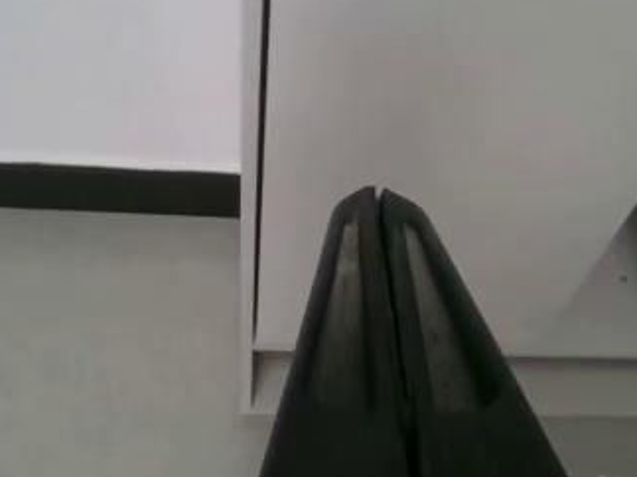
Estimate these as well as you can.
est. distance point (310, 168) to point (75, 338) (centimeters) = 41.9
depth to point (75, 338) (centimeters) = 68.8
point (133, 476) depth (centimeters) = 61.4
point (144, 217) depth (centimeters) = 78.0
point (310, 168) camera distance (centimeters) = 39.1
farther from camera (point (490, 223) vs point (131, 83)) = point (131, 83)
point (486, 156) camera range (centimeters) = 39.2
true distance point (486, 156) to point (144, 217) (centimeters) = 49.9
